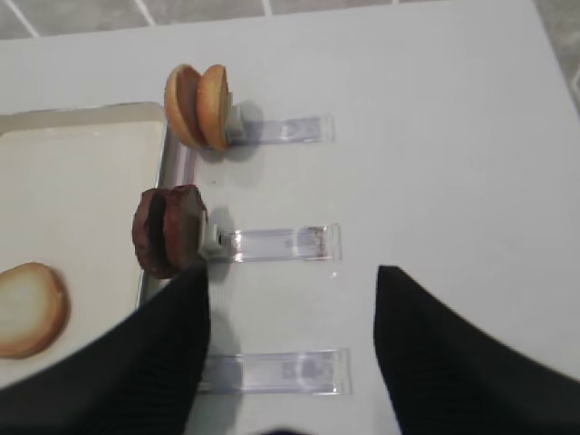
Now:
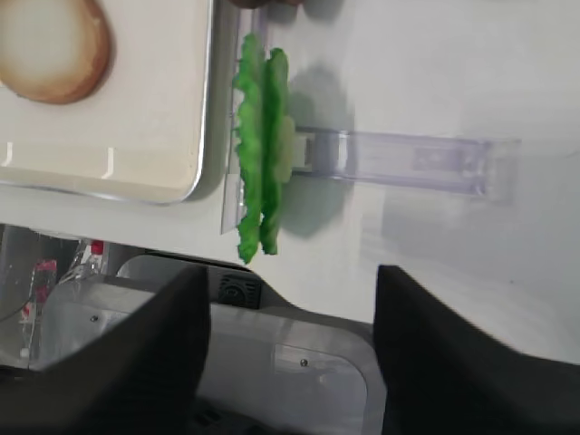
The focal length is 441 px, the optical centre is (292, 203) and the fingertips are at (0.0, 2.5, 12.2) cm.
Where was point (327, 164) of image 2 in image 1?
[222, 382]
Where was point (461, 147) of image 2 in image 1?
[312, 358]
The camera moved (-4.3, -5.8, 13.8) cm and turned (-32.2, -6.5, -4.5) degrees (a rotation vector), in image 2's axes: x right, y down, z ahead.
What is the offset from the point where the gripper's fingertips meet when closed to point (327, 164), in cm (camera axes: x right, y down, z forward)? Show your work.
Same point in image 1: (222, 382)
Lens distortion: small
Without the rotation = (222, 382) rotated by (32.2, 6.5, 4.5) degrees = (273, 120)
Shift in x = 273 - 327 = -54 px
Pixels from centre = 273 - 292 = -19 px
Depth = (focal length · move right - pixels from centre · move ahead) / shift = (441 · (-4.3) - (-19) · 13.8) / (-54) = (-1896.3 - (-262.2)) / (-54) = -1634.1 / (-54) = 30.3 cm
Right of the camera = (x - centre x) · depth / focal length = (327 - 292) · 30.3 / 441 = 2.4 cm
Down from the camera = (y - centre y) · depth / focal length = (164 - 203) · 30.3 / 441 = -2.7 cm
From the fingertips = (right, down, depth) - fingertips = (2.4, -2.7, 30.3) - (0.0, 2.5, 12.2) = (2.4, -5.2, 18.1) cm
Would the fingertips close on that exact spot? no
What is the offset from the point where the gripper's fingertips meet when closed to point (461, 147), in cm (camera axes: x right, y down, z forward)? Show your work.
Same point in image 1: (312, 358)
Lens distortion: small
Without the rotation = (312, 358) rotated by (32.2, 6.5, 4.5) degrees = (360, 106)
Shift in x = 360 - 461 = -101 px
Pixels from centre = 360 - 292 = 68 px
Depth = (focal length · move right - pixels from centre · move ahead) / shift = (441 · (-4.3) - 68 · 13.8) / (-101) = (-1896.3 - 938.4) / (-101) = -2834.7 / (-101) = 28.1 cm
Right of the camera = (x - centre x) · depth / focal length = (461 - 292) · 28.1 / 441 = 10.8 cm
Down from the camera = (y - centre y) · depth / focal length = (147 - 203) · 28.1 / 441 = -3.6 cm
From the fingertips = (right, down, depth) - fingertips = (10.8, -3.6, 28.1) - (0.0, 2.5, 12.2) = (10.8, -6.1, 15.9) cm
Would the fingertips close on that exact spot? no
